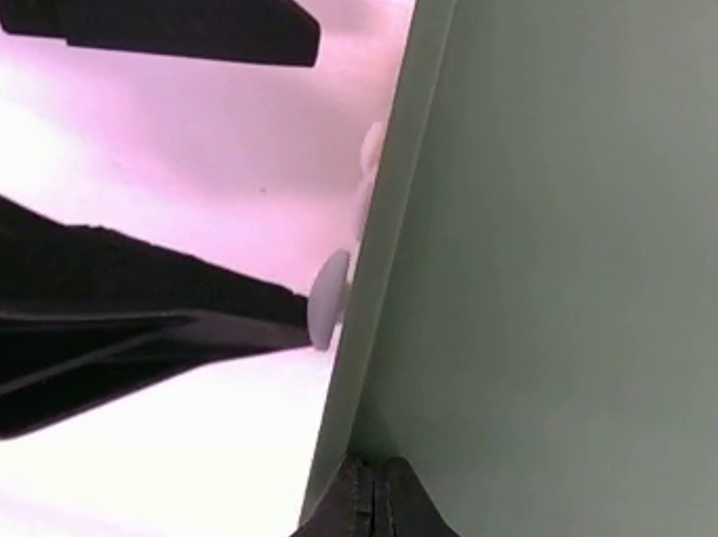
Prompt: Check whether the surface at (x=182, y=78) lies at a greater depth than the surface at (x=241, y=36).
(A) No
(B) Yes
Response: (B)

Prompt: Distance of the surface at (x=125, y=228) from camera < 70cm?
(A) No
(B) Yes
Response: (B)

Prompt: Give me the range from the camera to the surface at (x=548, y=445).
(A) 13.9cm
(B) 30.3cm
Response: (A)

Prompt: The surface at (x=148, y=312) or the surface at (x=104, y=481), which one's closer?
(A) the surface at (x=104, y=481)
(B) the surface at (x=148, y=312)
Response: (B)

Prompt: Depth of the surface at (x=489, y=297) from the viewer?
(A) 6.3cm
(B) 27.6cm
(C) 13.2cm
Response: (C)

